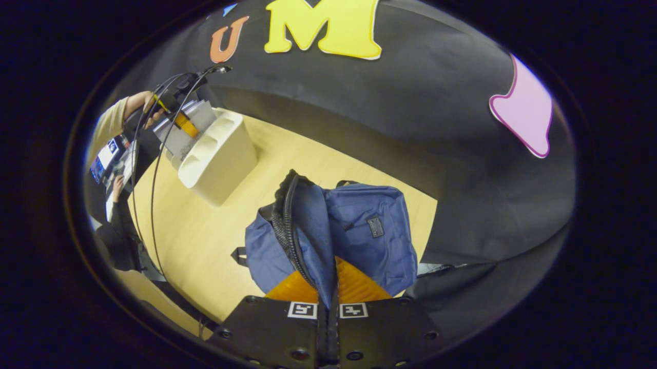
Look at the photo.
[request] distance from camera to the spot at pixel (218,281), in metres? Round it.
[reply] That's 0.33 metres.
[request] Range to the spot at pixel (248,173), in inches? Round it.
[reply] It's about 18 inches away.
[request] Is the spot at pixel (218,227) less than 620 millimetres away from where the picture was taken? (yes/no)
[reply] yes
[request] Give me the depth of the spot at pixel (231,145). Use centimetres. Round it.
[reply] Its depth is about 33 centimetres.
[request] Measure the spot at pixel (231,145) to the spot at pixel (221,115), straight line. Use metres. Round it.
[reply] approx 0.12 metres
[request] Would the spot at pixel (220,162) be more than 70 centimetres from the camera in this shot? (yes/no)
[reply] no
